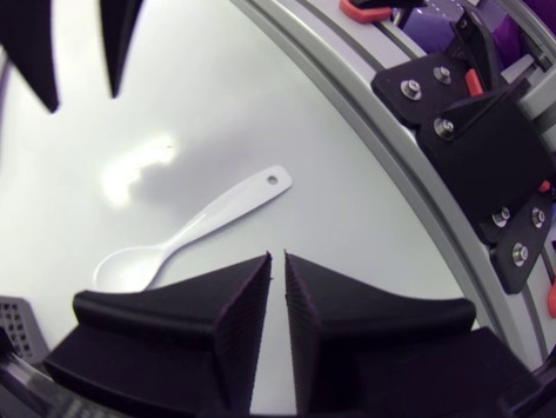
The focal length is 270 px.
Input: Check: the spot at 289,380 nearer than 10 inches to camera?
Output: yep
Input: Checking: how far is the spot at 147,261 from my camera right now? Tell me briefly.
Output: Looks like 5.4 inches.
Input: Work out how far the spot at 474,50 is from the camera's viewpoint. Answer in a sentence.
Output: The depth is 5.4 inches.
Input: Check whether the distance from the camera to the spot at 99,266 is below 10 inches.
Output: yep
Input: What's the depth to the spot at 388,53? Tell me briefly.
Output: Looks like 5.8 inches.
